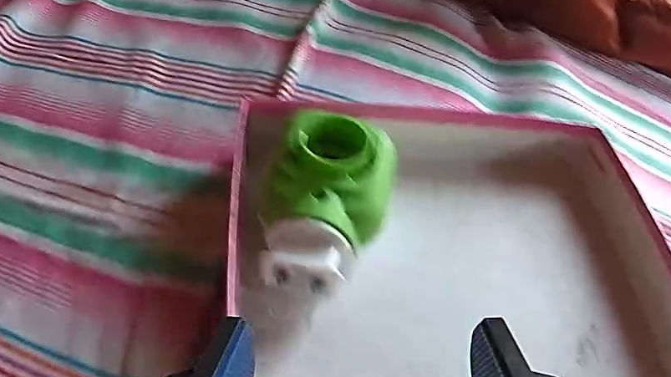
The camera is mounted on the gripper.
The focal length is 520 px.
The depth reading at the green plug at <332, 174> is 18.4 centimetres.
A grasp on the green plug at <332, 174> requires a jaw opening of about 4.5 centimetres.
